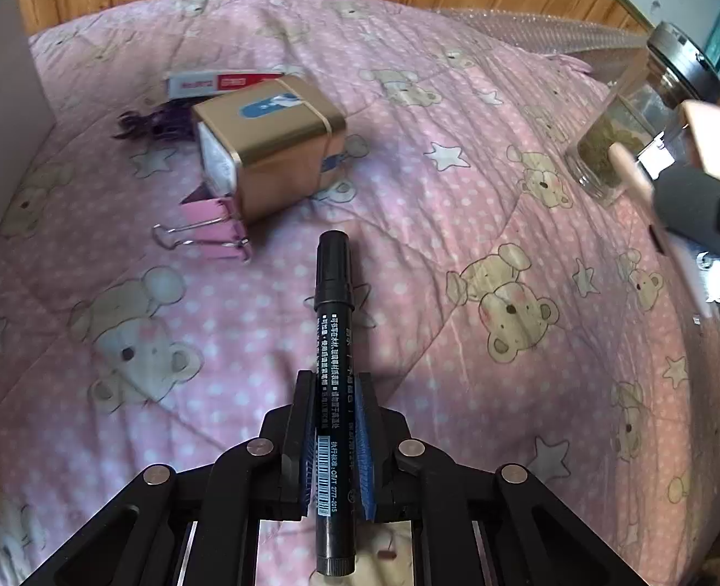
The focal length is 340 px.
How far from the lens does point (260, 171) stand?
0.390ft

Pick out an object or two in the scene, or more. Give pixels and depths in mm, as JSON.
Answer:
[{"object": "black marker", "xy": [333, 369], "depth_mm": 116}, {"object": "pink quilt", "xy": [445, 238], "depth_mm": 172}, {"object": "pink binder clip", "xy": [211, 232], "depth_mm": 124}, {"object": "gold tin box", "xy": [275, 154], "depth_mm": 117}]

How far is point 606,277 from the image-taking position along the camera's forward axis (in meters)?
0.203

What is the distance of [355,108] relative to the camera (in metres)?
0.203

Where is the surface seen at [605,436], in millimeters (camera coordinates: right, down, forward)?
(147, 82, 147)

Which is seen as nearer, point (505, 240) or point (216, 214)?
point (216, 214)

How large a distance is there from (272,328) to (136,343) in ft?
0.187

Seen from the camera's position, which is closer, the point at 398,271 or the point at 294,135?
the point at 294,135

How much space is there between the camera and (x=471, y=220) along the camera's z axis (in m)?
0.182

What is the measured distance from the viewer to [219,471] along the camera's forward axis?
0.218 feet

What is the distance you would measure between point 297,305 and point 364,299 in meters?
0.029

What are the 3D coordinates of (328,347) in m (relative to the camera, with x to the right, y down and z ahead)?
(-0.011, 0.019, 0.120)

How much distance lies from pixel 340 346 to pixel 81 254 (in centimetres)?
12.8

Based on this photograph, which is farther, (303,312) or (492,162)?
(492,162)

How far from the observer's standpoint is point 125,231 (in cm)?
12.9

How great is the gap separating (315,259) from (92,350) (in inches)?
4.15

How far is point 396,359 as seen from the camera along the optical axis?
0.451 feet

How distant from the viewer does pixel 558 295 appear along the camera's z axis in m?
0.174
